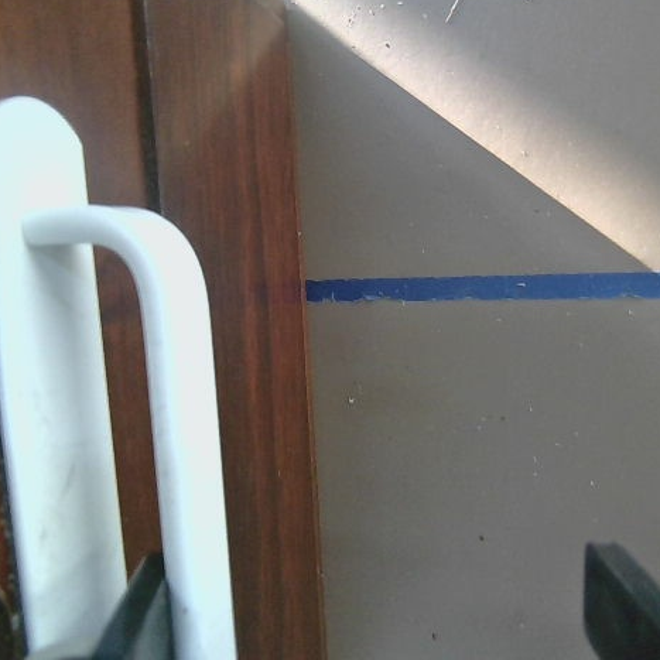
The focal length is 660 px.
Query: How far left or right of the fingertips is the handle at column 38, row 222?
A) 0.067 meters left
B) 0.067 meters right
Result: A)
